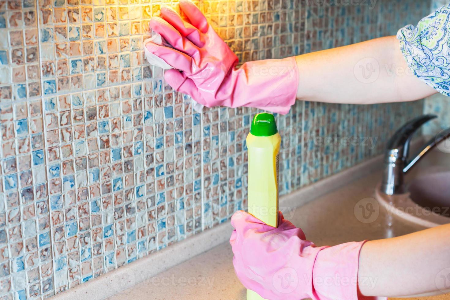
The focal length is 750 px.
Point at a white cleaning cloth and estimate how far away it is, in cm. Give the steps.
Pixel: (162, 63)
Edges: (147, 39), (199, 111)
Apparent span = sqrt((199 - 147)^2 + (111 - 39)^2) = 89 px
True span ≈ 15.0 cm
Distance = focal length * true span / apparent span = 750 * 15.0 / 89 = 126.4 cm
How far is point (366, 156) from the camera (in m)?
1.875
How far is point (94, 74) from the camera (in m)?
1.195
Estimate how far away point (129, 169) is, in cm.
128.1
